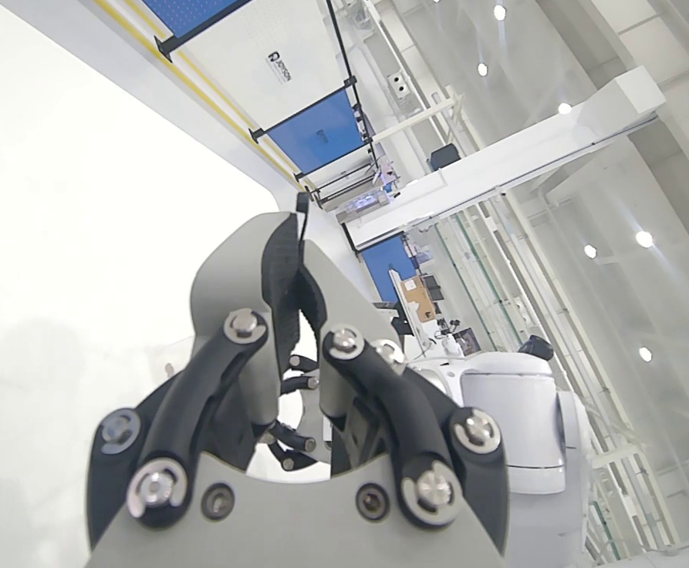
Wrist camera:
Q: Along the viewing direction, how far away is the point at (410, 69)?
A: Approximately 5.86 meters.
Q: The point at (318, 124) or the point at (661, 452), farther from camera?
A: The point at (661, 452).
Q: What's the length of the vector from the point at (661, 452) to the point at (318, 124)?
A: Approximately 6.46 meters.
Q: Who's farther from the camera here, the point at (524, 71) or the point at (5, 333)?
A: The point at (524, 71).
